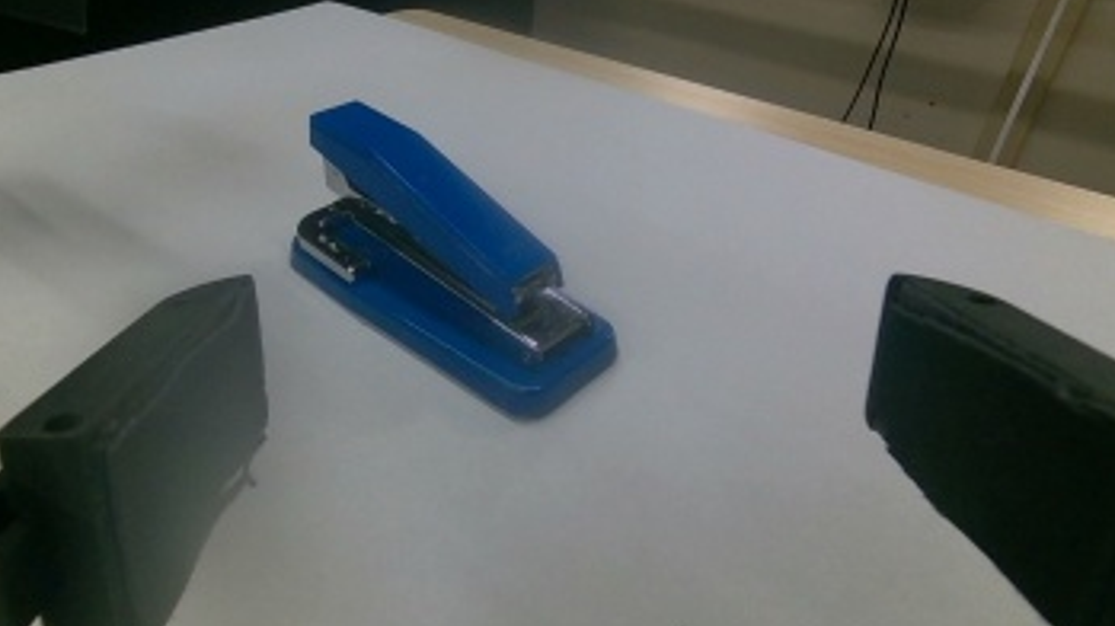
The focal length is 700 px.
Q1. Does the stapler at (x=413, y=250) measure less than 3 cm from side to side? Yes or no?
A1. No

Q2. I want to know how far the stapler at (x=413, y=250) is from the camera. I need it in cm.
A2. Roughly 24.5 cm

